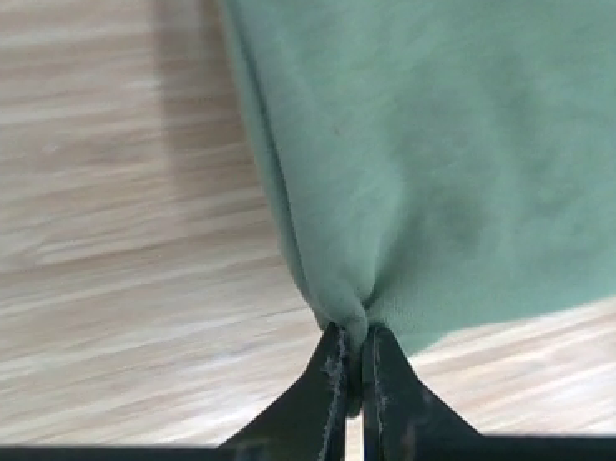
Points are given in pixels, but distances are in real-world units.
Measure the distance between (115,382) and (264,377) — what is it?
4.1 cm

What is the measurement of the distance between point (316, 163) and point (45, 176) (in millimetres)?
63

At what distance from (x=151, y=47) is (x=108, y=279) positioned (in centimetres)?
5.8

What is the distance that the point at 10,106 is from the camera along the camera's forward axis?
148 mm

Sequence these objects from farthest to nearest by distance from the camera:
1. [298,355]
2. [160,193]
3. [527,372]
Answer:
[527,372] → [298,355] → [160,193]

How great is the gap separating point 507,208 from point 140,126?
106mm

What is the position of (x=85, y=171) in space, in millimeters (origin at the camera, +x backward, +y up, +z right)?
(-158, 13, -51)

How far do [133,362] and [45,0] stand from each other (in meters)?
0.09

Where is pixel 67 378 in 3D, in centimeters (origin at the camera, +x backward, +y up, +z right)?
(-17.5, -3.9, -6.2)

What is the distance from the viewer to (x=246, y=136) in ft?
0.54

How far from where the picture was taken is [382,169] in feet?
0.57

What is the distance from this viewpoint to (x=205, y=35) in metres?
0.15

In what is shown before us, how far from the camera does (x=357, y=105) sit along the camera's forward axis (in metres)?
0.17

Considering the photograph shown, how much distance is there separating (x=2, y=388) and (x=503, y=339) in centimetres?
15.0

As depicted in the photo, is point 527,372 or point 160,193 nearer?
point 160,193

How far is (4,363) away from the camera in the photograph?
6.65 inches

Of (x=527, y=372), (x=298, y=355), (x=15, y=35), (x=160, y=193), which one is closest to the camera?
(x=15, y=35)

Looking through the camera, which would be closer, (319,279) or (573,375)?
(319,279)

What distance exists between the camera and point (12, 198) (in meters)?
0.15

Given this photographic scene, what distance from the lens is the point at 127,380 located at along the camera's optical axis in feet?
0.59

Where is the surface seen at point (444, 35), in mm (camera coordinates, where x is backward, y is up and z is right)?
(-172, 51, 36)

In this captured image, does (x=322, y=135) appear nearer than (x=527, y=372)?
Yes

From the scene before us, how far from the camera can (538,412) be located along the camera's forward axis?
234 mm
